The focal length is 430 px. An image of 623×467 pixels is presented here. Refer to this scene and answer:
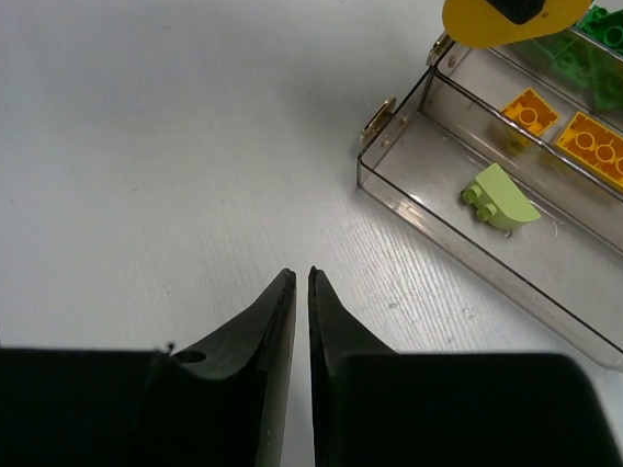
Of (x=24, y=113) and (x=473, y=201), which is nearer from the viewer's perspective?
(x=473, y=201)

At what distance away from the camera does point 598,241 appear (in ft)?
1.008

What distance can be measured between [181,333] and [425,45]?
0.297 meters

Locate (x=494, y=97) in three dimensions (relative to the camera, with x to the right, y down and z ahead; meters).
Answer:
(0.144, -0.108, 0.333)

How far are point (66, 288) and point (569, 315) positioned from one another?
37.5cm

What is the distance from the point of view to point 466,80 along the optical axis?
1.107 feet

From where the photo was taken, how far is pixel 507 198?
0.936ft

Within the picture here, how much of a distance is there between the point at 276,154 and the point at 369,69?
0.335 ft

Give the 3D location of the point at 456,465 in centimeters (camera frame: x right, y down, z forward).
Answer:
(1.0, 1.6, 2.9)

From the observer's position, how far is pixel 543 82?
0.329 m

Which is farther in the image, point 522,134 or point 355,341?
point 522,134

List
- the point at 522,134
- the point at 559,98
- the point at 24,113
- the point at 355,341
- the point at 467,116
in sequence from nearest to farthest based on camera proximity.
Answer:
1. the point at 355,341
2. the point at 522,134
3. the point at 467,116
4. the point at 559,98
5. the point at 24,113

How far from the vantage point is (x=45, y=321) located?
33.0 cm

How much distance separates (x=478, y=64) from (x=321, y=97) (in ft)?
0.422

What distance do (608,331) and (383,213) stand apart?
0.587 feet

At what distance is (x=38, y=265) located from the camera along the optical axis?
0.339 meters

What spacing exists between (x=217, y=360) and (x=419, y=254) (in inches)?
10.15

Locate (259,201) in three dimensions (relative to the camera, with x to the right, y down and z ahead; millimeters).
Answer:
(-40, -25, 334)

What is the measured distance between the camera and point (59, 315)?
1.083 ft

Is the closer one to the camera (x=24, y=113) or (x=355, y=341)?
(x=355, y=341)

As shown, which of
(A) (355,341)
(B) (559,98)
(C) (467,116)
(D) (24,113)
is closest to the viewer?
(A) (355,341)

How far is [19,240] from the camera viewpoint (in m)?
0.344

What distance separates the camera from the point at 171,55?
36.3 cm
